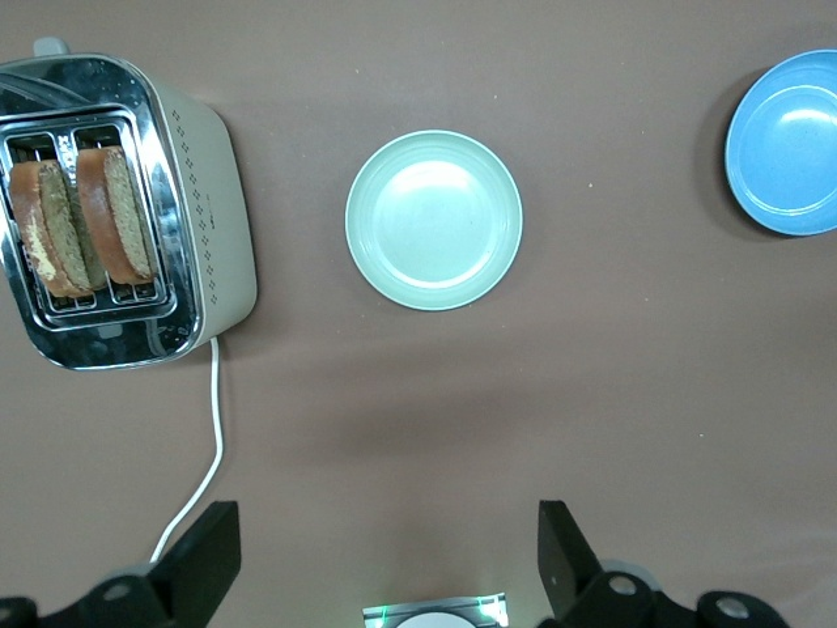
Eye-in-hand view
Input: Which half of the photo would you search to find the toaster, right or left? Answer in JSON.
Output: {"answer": "left"}
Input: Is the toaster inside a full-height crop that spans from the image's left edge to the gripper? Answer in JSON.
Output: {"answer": "yes"}
